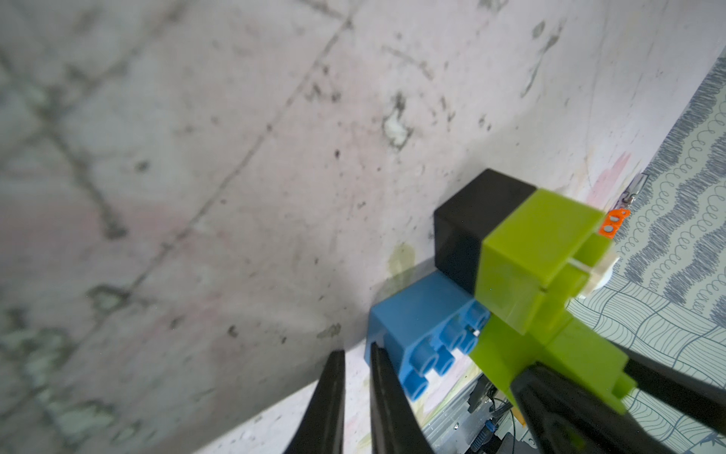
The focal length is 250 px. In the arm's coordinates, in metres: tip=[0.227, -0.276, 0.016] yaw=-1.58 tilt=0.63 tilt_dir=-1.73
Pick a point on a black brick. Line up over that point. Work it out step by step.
Black brick: pixel (470, 220)
Spot straight below the gripper: (349, 353)
Gap right in the image ≈ 0.042 m
Gap up in the image ≈ 0.048 m
Image right, in the arm's axes = (cos(yaw), sin(yaw)) = (cos(-1.58), sin(-1.58)) = (-0.009, -1.000)
Image up, in the arm's axes = (-sin(yaw), cos(yaw)) = (1.000, -0.009)
Move = gap right × image right + gap up × image up = 0.042 × (-0.009, -1.000) + 0.048 × (1.000, -0.009) = (0.048, -0.042) m
New position = tip + move = (0.227, -0.276) + (0.048, -0.042) = (0.275, -0.318) m
Distance to move = √(0.048² + (-0.042)²) = 0.064 m
Lined up before moving (within 0.02 m)? 0.064 ≥ 0.02, so no
